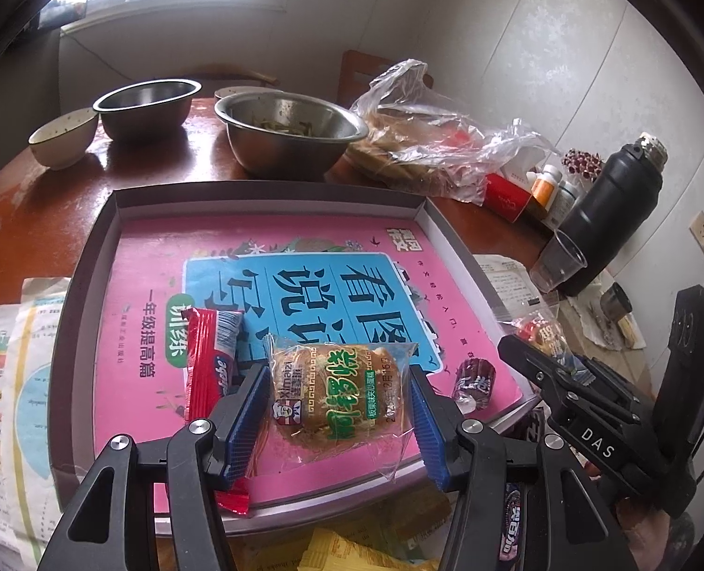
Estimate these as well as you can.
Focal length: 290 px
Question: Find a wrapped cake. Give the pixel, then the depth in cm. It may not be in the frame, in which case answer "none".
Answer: (340, 391), 9.9 centimeters

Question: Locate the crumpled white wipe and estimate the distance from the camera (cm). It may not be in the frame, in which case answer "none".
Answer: none

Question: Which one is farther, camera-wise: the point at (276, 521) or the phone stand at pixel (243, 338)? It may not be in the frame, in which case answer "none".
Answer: none

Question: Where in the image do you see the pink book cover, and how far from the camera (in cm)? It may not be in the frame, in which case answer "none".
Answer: (298, 285), 20.0 centimeters

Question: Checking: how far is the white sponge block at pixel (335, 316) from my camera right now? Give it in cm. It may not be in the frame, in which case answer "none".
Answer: none

